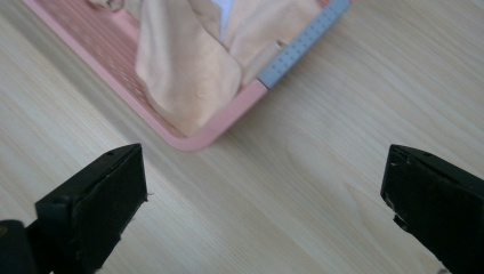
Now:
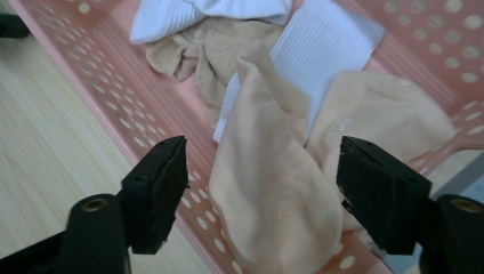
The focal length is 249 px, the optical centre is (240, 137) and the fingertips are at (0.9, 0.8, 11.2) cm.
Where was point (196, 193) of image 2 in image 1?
[127, 78]
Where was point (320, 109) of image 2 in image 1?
[229, 15]
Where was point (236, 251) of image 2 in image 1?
[155, 103]
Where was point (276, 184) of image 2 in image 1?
[193, 65]
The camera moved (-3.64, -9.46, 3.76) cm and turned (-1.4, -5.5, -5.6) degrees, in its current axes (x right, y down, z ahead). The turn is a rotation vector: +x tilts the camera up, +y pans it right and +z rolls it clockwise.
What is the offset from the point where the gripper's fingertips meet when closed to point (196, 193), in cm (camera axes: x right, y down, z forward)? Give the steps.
Same point in image 1: (127, 78)
Lens distortion: small
Without the rotation = (127, 78) rotated by (1.4, 5.5, 5.6) degrees = (160, 65)
Shift in y = 65 - 193 = -128 px
Pixels from centre = 65 - 137 = -72 px
Depth = (focal length * move down - pixels from centre * move ahead) / shift = (249 * (-9.46) - (-72) * 3.76) / (-128) = (-2355.54 - (-270.72)) / (-128) = -2084.82 / (-128) = 16.3 cm
Right of the camera = (x - centre x) * depth / focal length = (196 - 240) * 16.3 / 249 = -2.9 cm
Down from the camera = (y - centre y) * depth / focal length = (193 - 137) * 16.3 / 249 = 3.7 cm
From the fingertips = (right, down, depth) - fingertips = (-2.9, 3.7, 16.3) - (0.9, 0.8, 11.2) = (-3.8, 2.9, 5.1) cm
Between the fingers? no
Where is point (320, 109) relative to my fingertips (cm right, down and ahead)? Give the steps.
Same point in image 1: (229, 15)
Lens distortion: small
Without the rotation = (229, 15) rotated by (1.4, 5.5, 5.6) degrees = (265, 8)
Shift in y = 8 - 109 = -101 px
Pixels from centre = 8 - 137 = -129 px
Depth = (focal length * move down - pixels from centre * move ahead) / shift = (249 * (-9.46) - (-129) * 3.76) / (-101) = (-2355.54 - (-485.04)) / (-101) = -1870.5 / (-101) = 18.5 cm
Right of the camera = (x - centre x) * depth / focal length = (320 - 240) * 18.5 / 249 = 5.9 cm
Down from the camera = (y - centre y) * depth / focal length = (109 - 137) * 18.5 / 249 = -2.1 cm
From the fingertips = (right, down, depth) - fingertips = (5.9, -2.1, 18.5) - (0.9, 0.8, 11.2) = (5.0, -2.9, 7.3) cm
Between the fingers? no
